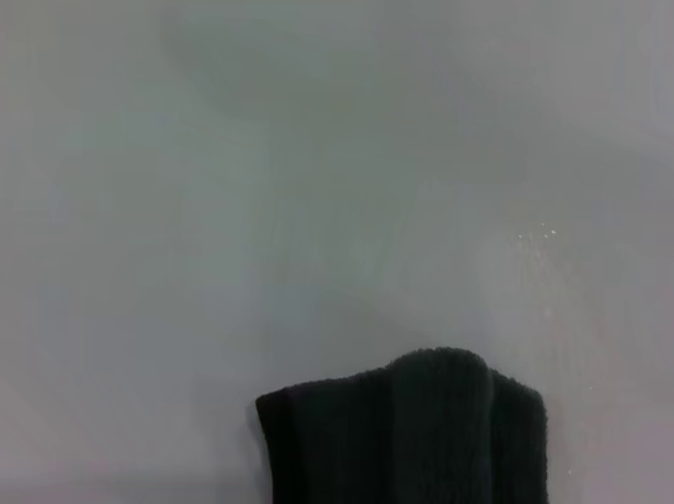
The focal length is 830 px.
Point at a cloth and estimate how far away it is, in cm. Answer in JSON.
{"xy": [431, 428], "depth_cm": 20.1}
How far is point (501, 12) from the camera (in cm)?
28.6
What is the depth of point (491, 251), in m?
0.246
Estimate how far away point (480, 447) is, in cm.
20.0
